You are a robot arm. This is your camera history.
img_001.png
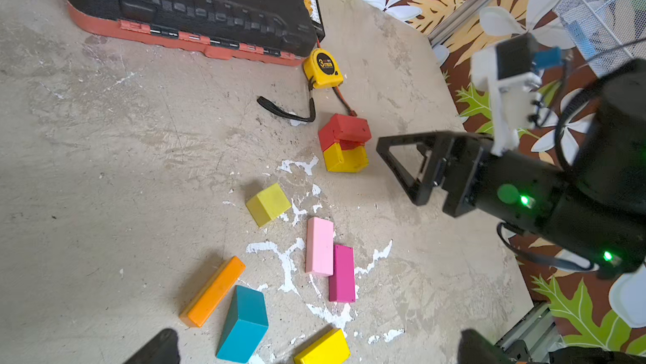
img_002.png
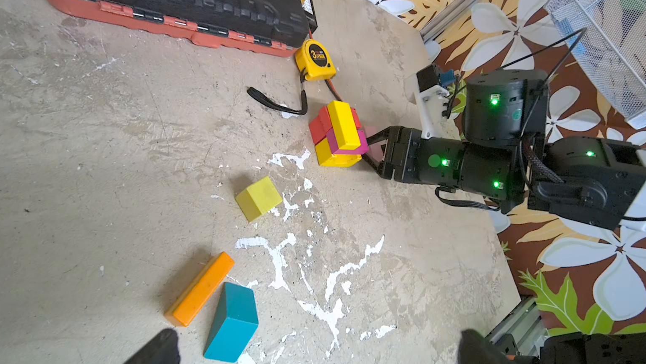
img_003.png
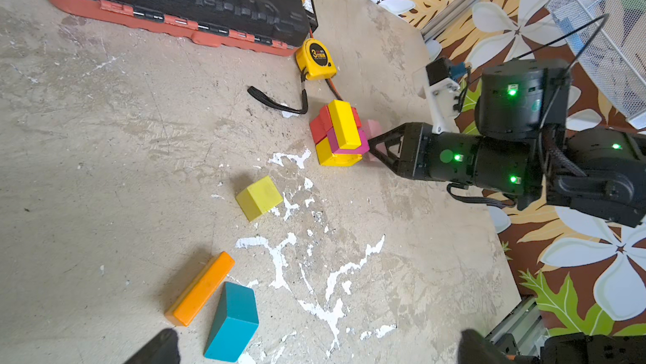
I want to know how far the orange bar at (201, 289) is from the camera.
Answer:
The camera is separated from the orange bar at (201, 289) by 221mm.
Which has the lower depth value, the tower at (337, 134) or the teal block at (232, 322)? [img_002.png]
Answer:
In the comparison between the tower at (337, 134) and the teal block at (232, 322), the closer to the camera is the teal block.
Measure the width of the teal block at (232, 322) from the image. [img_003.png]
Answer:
Edge to edge, the teal block at (232, 322) spans 36mm.
